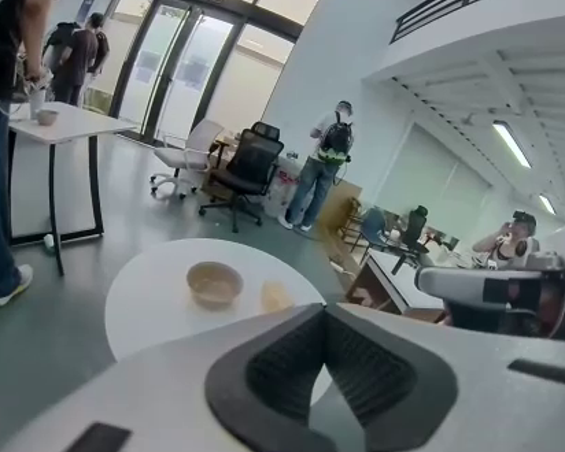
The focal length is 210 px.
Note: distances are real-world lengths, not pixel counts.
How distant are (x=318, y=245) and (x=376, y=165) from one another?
1998mm

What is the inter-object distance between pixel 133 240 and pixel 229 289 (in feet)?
4.33

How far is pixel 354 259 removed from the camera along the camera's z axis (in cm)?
283.4

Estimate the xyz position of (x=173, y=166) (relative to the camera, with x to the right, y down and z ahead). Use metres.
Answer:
(-1.086, -0.560, 1.918)

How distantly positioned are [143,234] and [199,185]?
1.28 m

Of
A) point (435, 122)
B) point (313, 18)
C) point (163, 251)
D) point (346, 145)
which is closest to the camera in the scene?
point (163, 251)

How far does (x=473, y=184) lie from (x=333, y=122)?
4541 mm

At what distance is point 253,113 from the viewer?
3.00 m

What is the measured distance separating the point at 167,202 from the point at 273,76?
2449 mm

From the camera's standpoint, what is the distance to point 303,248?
223.2cm

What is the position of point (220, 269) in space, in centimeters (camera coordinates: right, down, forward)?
(-13.9, 9.6, 46.0)

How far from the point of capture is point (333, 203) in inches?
136.60

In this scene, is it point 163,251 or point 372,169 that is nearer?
point 163,251

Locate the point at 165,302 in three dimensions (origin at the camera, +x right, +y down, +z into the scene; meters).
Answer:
(-0.233, 0.151, 0.386)

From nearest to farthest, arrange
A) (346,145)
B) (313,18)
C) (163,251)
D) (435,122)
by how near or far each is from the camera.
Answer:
(163,251) → (346,145) → (313,18) → (435,122)

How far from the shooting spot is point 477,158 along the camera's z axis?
10.832ft

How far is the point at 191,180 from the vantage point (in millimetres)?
2624

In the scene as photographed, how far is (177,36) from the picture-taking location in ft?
7.56

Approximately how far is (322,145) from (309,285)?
1.69m

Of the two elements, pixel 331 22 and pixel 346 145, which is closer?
pixel 346 145

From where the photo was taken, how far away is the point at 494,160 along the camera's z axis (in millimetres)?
3078

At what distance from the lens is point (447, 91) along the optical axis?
190.8 cm

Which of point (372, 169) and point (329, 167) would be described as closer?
point (329, 167)
